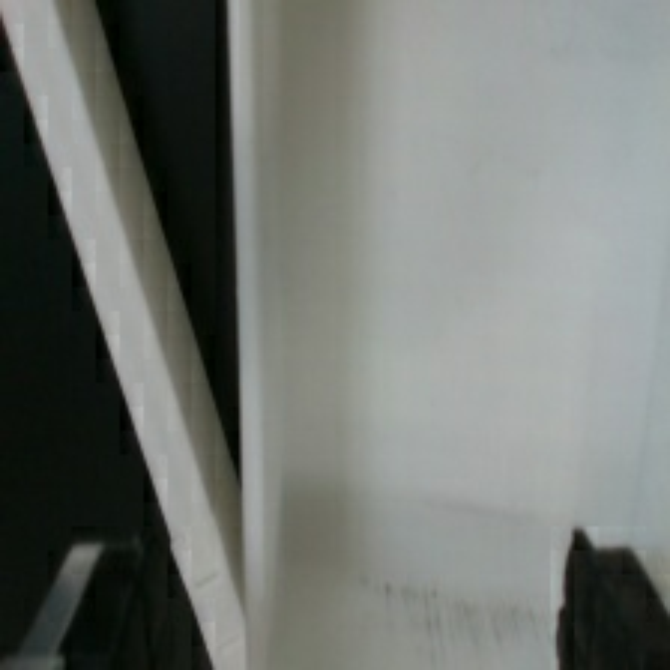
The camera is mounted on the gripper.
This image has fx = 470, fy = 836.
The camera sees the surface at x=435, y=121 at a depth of 7.9 inches.
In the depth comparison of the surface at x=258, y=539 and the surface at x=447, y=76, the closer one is the surface at x=447, y=76.
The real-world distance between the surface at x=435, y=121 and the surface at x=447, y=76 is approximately 0.4 inches.
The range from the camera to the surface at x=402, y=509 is 9.2 inches.
